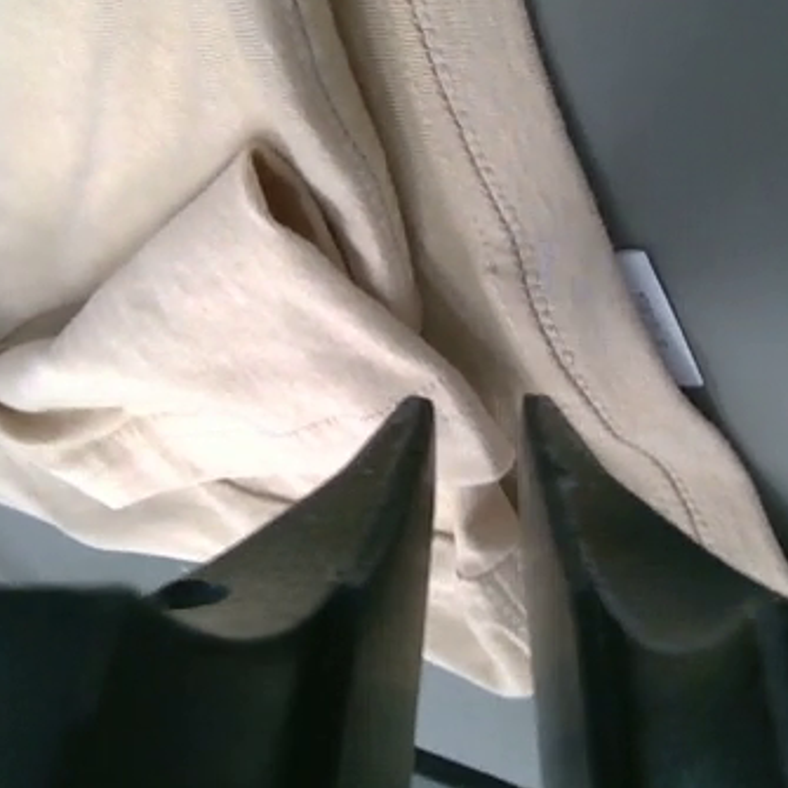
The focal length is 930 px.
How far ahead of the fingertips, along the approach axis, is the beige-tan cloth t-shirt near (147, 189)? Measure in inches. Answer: 2.3 inches
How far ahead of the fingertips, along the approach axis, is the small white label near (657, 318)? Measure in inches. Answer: 0.6 inches
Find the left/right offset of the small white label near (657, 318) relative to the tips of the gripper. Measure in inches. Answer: right 1.2 inches
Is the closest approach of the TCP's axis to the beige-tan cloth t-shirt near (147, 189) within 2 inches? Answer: nope
